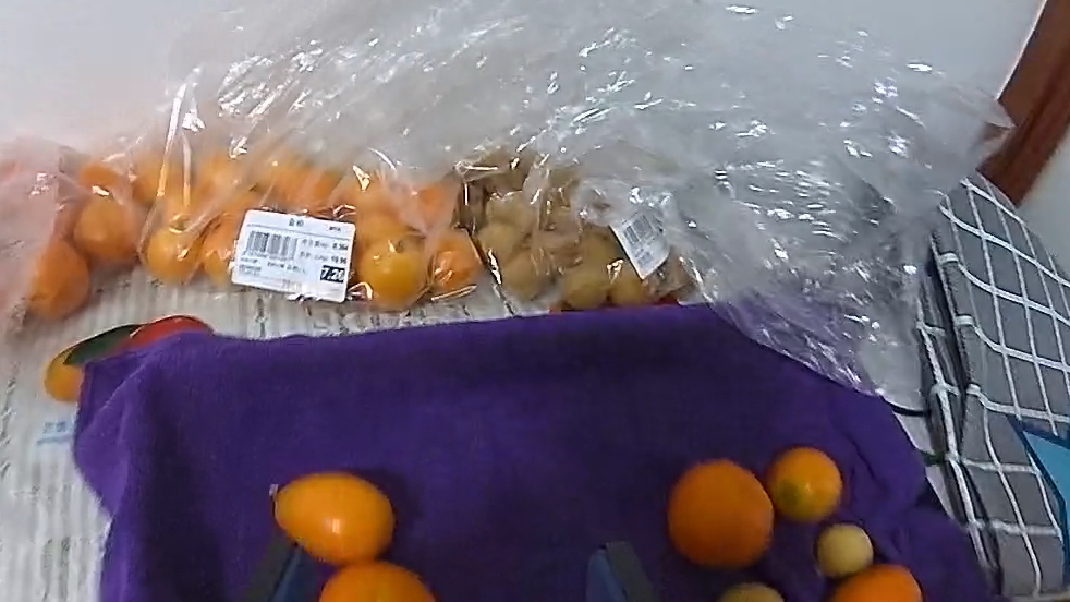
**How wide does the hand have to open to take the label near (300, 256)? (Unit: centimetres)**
3.8

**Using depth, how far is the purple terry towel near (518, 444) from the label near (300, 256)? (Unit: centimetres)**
13.4

